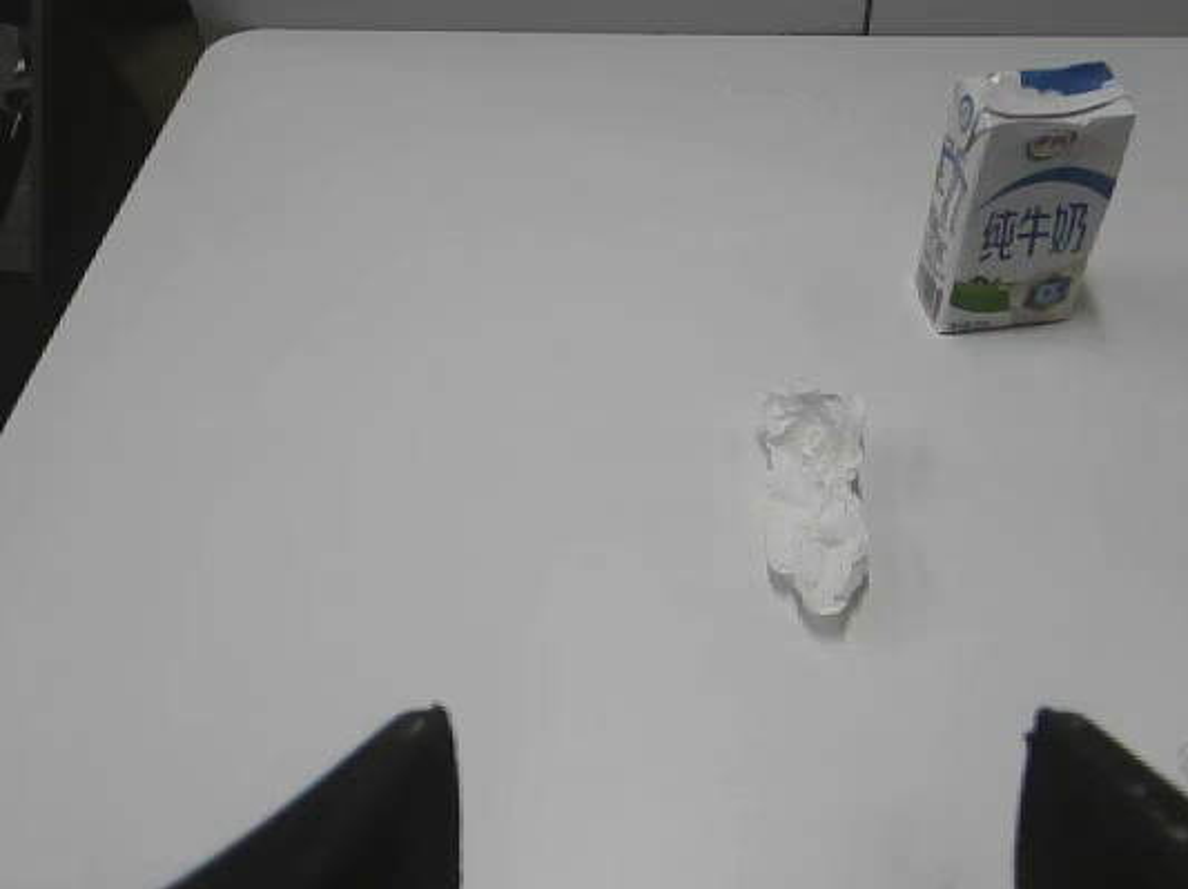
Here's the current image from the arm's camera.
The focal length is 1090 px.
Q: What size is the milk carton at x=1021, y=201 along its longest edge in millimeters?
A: 108
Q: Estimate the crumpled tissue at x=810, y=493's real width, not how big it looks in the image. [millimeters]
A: 37
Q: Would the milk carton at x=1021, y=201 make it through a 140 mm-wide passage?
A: Yes
